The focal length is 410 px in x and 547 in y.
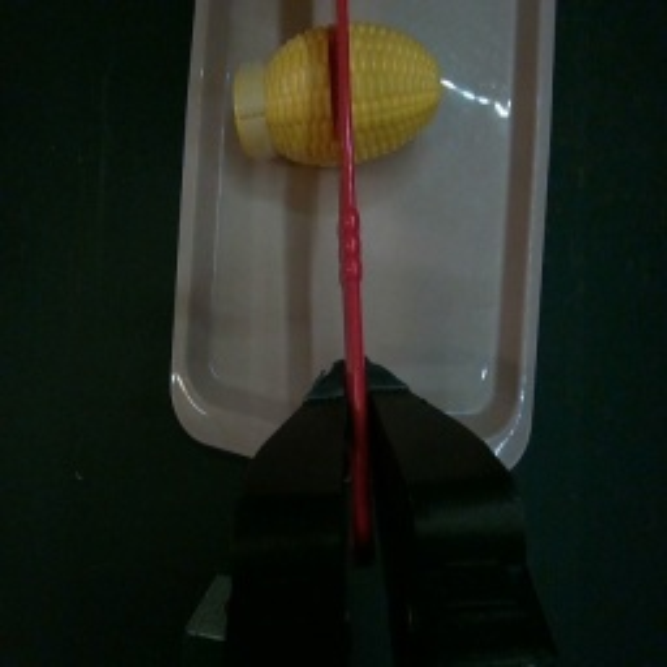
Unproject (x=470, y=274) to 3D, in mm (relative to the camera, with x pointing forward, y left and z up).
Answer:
(171, -56, 18)

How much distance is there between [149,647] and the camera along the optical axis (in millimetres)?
164

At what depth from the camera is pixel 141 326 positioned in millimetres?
171

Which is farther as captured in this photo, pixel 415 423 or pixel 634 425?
pixel 634 425

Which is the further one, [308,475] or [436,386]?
[436,386]

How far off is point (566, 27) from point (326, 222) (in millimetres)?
125

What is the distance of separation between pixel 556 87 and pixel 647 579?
0.159 metres

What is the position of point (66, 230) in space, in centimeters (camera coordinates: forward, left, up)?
(17.4, 11.6, 3.2)

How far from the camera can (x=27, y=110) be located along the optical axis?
0.582 feet

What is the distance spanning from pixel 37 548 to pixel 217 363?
0.306 ft

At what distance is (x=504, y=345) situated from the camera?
0.169 metres

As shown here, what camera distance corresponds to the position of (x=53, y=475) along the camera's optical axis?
0.552 feet

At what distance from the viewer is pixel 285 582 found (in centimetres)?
7.1

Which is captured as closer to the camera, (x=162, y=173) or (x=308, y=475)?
(x=308, y=475)

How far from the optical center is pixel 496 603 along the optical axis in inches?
2.75

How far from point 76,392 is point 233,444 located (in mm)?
70

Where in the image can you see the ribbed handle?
(347, 248)

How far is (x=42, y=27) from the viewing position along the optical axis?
180mm
